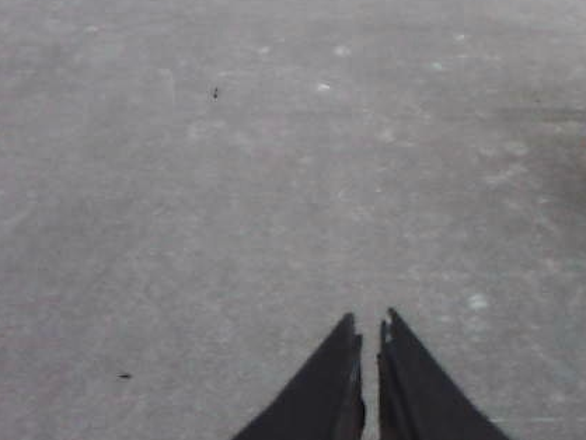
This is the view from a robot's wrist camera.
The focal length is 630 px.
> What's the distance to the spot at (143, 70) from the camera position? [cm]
50 cm
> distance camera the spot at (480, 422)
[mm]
85 mm
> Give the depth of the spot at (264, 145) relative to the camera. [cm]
41 cm
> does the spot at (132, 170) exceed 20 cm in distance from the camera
yes
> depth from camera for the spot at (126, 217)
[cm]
35 cm
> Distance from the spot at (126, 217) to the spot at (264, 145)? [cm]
10 cm
